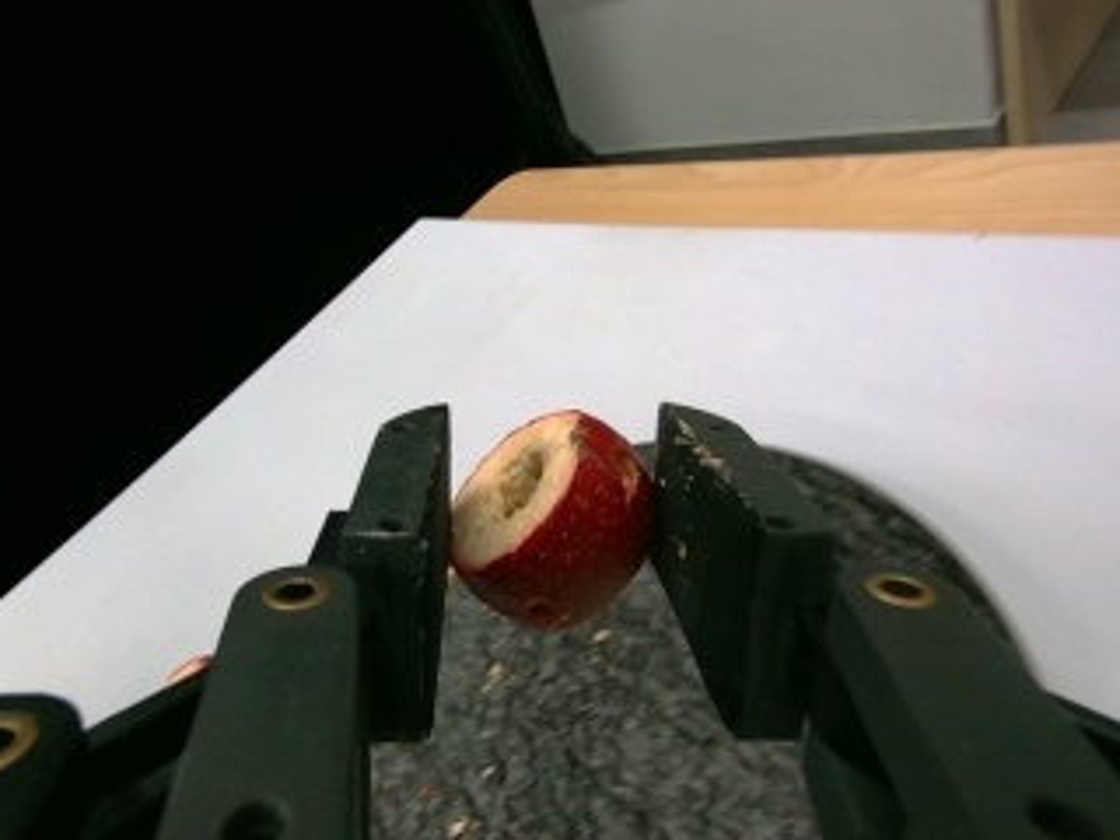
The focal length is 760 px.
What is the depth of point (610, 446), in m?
0.09
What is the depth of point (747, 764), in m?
0.20
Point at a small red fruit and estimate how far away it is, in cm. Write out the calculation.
Pixel: (554, 502)
Endpoints: (489, 455), (622, 589)
Apparent span = sqrt((622 - 489)^2 + (589 - 455)^2) = 189 px
Physical span ≈ 2.3 cm
Distance = focal length * physical span / apparent span = 760 * 2.3 / 189 = 9.2 cm
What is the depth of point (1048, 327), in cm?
26.1
